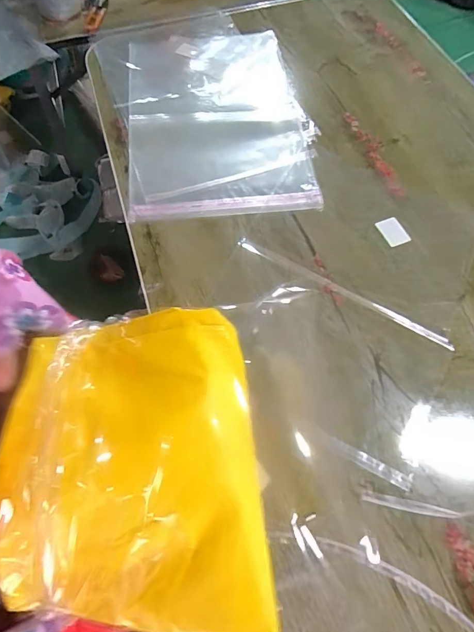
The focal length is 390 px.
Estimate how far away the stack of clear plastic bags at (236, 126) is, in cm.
59.9
